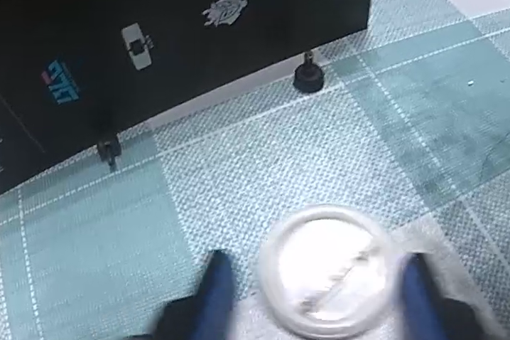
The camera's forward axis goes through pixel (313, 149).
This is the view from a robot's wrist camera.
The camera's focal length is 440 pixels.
Q: Report the vector from the camera to the round white pin-back badge as three numbers in cm, with axes x right, y down, z forward.
A: (0.3, 3.3, 11.9)
